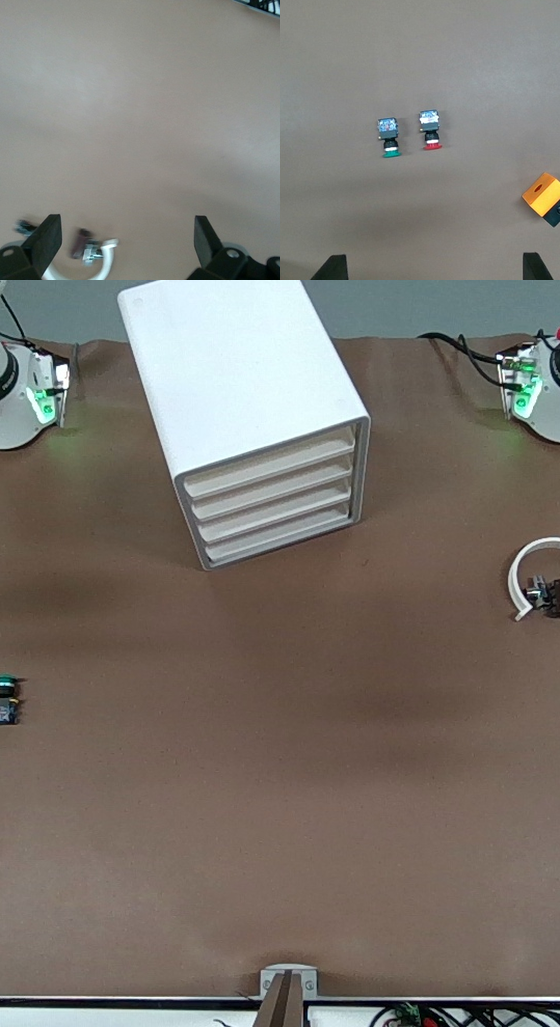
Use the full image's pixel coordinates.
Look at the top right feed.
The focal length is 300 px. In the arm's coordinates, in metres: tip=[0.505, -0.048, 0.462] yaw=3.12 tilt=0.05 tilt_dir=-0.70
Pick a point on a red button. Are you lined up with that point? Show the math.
Red button: pixel (431, 129)
Spot straight below the gripper: (456, 159)
Error right in the picture ≈ -0.048 m
Error up in the picture ≈ 0.064 m
Picture right, in the arm's axes = (cos(yaw), sin(yaw)) = (cos(3.12), sin(3.12)) = (-1.000, 0.022)
Picture up, in the arm's axes = (-sin(yaw), cos(yaw)) = (-0.022, -1.000)
Move = error right × picture right + error up × picture up = -0.048 × (-1.000, 0.022) + 0.064 × (-0.022, -1.000) = (0.047, -0.065) m
Goal = tip + move = (0.505, -0.048) + (0.047, -0.065) = (0.552, -0.113) m
Distance to move = √(0.047² + (-0.065)²) = 0.080 m
Lined up (within 0.02 m)? 0.080 ≥ 0.02, so no
